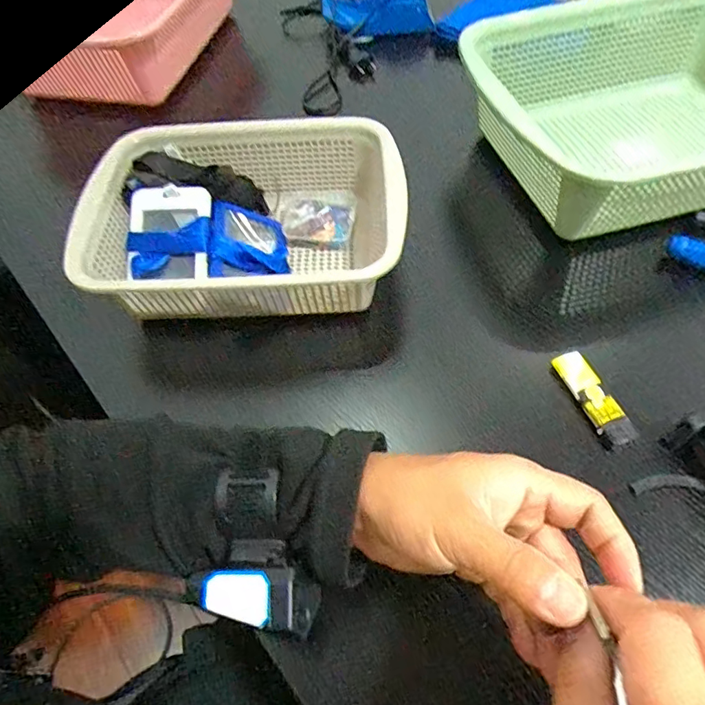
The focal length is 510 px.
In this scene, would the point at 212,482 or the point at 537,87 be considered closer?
the point at 212,482

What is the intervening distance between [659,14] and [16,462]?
0.712 meters

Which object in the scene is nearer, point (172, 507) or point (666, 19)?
point (172, 507)

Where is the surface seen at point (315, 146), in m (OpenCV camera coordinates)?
(-0.035, -0.193, 0.480)

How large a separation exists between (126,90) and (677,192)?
601mm

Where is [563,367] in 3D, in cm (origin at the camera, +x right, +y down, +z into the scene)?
(16.0, 1.2, 38.9)

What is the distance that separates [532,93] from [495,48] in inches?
2.61

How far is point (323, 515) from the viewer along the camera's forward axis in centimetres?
27.5

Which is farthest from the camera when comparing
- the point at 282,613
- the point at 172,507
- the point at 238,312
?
the point at 238,312

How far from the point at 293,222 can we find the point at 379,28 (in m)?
0.421

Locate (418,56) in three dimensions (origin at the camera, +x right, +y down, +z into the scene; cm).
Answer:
(8.9, -40.3, 69.7)

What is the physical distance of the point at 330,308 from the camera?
0.424 metres

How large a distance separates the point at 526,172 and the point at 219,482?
0.390 metres

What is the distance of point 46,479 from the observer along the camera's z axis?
0.291 m

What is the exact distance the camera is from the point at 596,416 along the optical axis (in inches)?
14.54

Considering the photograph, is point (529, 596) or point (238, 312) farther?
point (238, 312)

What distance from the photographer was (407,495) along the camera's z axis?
24.2 cm

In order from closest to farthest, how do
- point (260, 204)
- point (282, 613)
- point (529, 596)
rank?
point (529, 596)
point (282, 613)
point (260, 204)

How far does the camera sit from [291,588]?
261 mm

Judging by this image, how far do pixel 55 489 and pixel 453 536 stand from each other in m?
0.223

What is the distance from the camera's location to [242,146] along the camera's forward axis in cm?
47.5

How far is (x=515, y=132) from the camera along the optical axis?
1.540 ft

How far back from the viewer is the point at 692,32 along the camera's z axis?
1.801 ft
